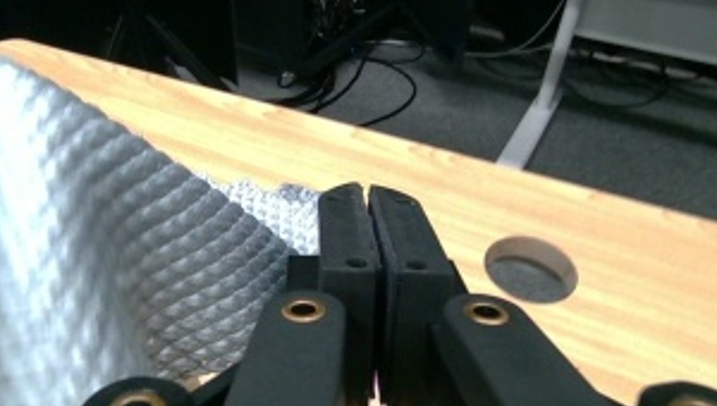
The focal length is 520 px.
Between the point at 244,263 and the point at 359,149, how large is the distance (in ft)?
0.902

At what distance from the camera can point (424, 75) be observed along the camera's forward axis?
5.581 ft

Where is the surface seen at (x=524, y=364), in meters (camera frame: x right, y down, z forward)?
(0.020, 0.019, 0.063)

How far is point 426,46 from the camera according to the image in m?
1.850

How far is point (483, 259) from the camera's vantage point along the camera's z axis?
0.973ft

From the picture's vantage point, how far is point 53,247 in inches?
3.16

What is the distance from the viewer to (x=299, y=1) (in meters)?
1.401

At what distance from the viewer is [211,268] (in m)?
0.098

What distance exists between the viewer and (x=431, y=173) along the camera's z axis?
1.156 ft

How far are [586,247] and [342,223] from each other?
249mm

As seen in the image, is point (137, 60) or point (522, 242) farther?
point (137, 60)

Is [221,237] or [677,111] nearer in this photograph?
[221,237]

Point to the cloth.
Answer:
[53, 223]

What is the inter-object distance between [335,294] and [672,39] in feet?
4.794

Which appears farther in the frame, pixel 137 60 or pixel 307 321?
pixel 137 60

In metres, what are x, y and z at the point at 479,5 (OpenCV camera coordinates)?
(0.397, -0.654, 1.764)

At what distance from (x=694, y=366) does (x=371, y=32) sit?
168.4 centimetres

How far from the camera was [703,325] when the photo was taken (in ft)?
0.874
